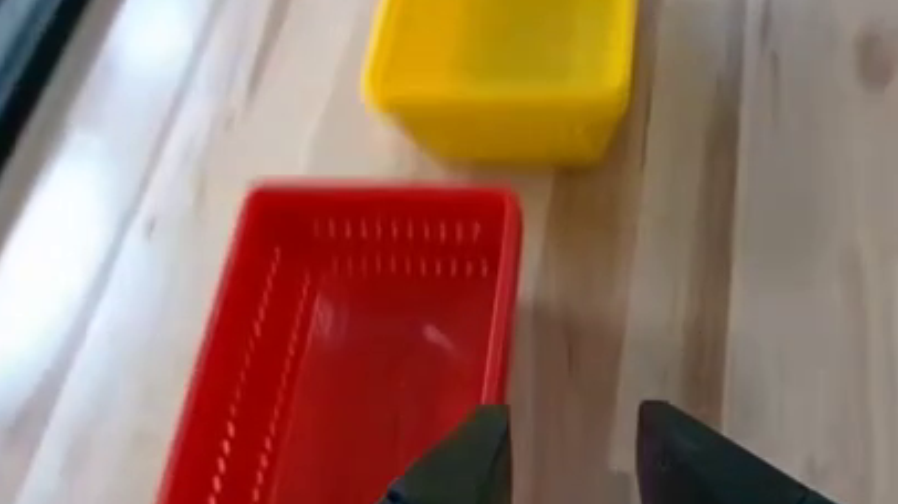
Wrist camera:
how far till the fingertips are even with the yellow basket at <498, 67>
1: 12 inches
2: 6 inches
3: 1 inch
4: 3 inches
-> 1
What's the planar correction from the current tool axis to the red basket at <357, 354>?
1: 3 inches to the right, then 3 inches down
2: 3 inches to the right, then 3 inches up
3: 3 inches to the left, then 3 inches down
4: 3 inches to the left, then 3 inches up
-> 3
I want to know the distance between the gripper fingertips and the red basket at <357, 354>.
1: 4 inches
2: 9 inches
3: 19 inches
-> 2
